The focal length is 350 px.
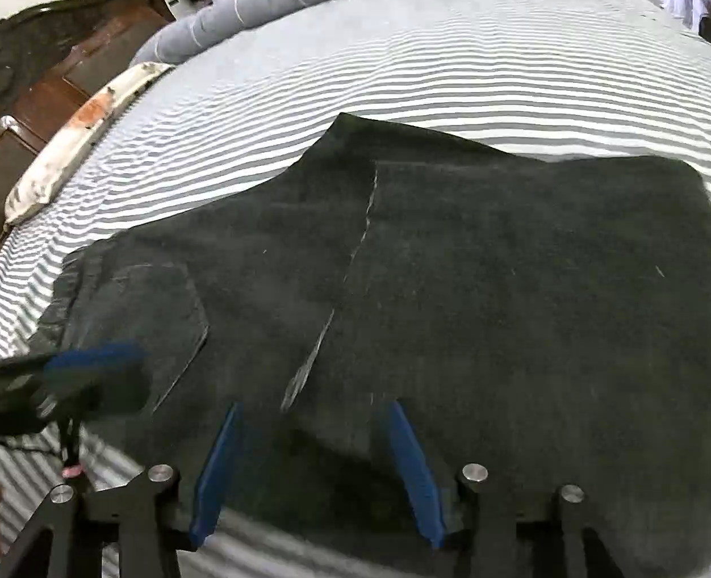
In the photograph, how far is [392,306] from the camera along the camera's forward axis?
157 millimetres

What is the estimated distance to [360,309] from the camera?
0.161 m

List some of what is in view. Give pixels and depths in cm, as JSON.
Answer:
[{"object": "pants", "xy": [514, 299], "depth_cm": 13.8}, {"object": "bed", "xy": [430, 78], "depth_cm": 27.1}]

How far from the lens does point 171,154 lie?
0.370 metres

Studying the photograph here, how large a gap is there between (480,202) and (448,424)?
0.106 meters

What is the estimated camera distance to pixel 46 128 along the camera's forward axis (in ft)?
2.640

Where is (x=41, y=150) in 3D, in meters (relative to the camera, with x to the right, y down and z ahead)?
(-1.089, -0.536, 0.801)

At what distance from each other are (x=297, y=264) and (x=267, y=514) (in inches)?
5.10

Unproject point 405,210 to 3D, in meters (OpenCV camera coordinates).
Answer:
(0.027, -0.041, 0.181)

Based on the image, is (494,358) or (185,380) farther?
(185,380)

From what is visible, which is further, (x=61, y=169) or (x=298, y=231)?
(x=61, y=169)

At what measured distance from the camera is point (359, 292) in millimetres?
166

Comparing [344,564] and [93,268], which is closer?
[344,564]

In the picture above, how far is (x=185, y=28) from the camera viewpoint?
2.600 feet

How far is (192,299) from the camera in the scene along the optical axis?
8.12 inches

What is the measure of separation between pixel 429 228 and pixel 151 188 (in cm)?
32.3

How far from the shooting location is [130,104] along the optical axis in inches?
30.17

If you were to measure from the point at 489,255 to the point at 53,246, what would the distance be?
58.3 centimetres
